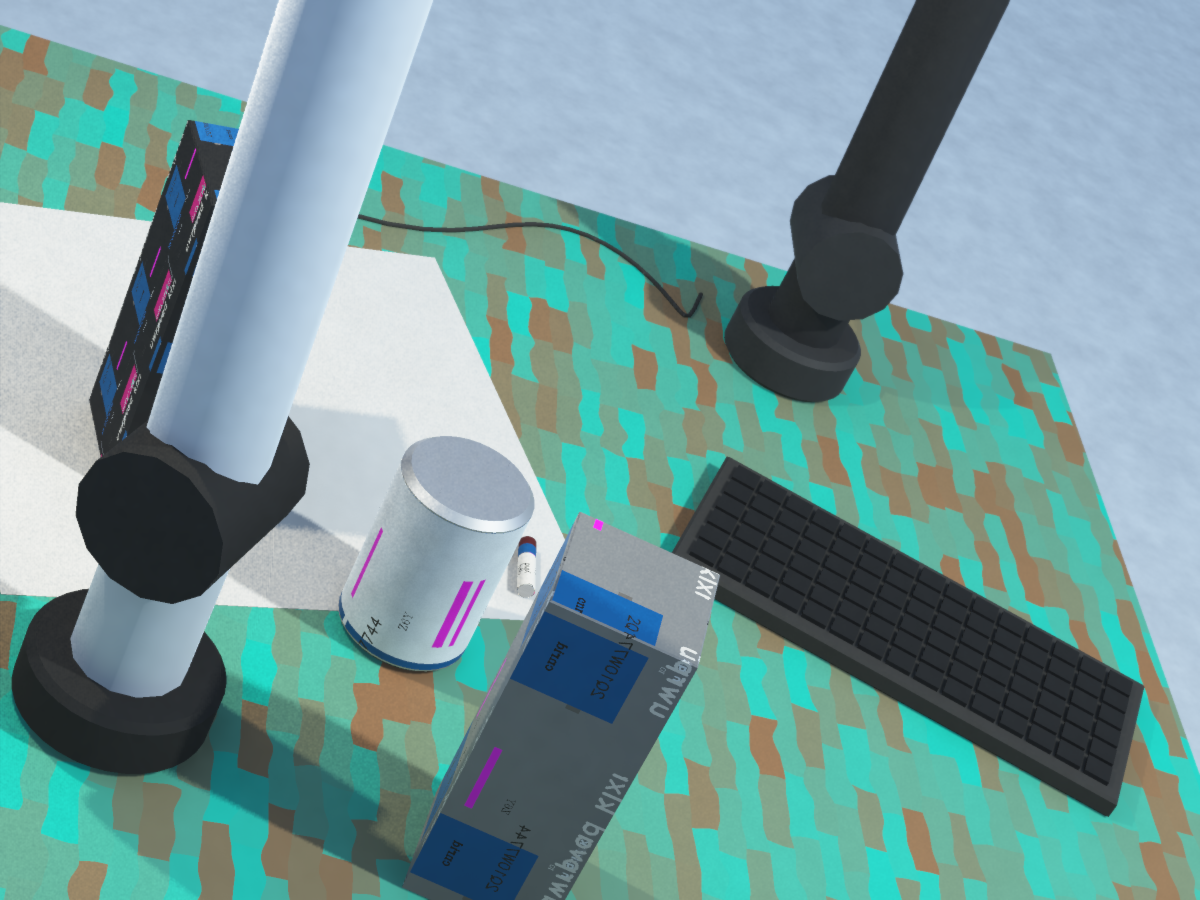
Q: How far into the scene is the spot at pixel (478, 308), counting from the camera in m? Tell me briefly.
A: That's 1.65m.
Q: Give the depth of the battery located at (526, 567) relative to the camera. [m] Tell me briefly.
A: The camera is 1.44m from the battery located at (526, 567).
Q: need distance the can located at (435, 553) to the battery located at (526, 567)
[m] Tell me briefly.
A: About 0.15m.
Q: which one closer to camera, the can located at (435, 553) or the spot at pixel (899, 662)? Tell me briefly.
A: Closer: the can located at (435, 553)
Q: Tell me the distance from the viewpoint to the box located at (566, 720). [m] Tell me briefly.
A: Looks like 1.15m.
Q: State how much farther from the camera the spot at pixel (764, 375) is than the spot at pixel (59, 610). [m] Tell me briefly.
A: The spot at pixel (764, 375) is 0.48m farther back.
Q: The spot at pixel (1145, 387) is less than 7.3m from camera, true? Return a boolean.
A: true
